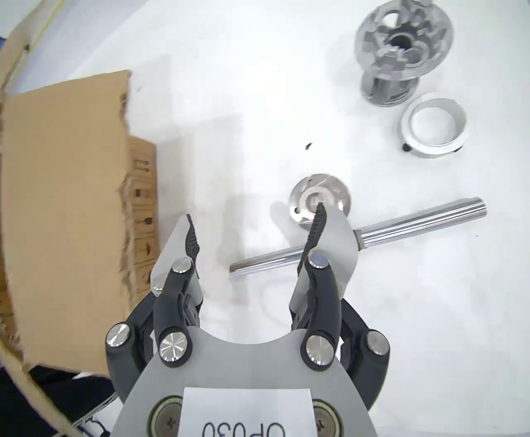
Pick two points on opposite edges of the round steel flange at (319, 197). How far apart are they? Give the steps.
Actual size ≈ 5.9 cm
Opposite edges: (289, 208), (347, 189)
Apparent size = √((347 − 289)² + (208 − 189)²) = 61 px
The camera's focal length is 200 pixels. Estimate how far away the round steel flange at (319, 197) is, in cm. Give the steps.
Distance = focal length × actual size / apparent size = 200 × 5.9 / 61 = 19.3 cm
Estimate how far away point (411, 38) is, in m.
0.118
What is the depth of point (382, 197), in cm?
17.4
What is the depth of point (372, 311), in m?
0.177
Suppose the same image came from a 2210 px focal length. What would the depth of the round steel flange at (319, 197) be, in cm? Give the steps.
Distance = focal length × actual size / apparent size = 2210 × 5.9 / 61 = 213.8 cm
